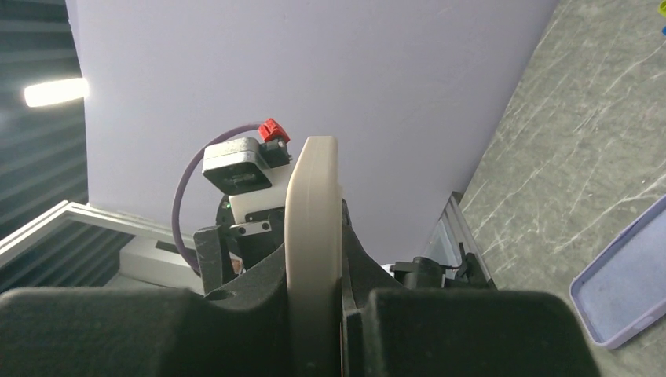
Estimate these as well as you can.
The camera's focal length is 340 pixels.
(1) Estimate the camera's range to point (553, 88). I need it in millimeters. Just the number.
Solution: 518
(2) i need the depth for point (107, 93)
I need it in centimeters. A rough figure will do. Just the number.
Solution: 73
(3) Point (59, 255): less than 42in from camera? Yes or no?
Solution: no
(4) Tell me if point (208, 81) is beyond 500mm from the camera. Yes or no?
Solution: yes
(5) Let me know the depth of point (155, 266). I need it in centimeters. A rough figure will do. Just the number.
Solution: 331
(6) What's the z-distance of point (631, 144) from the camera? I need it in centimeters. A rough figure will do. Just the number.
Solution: 36
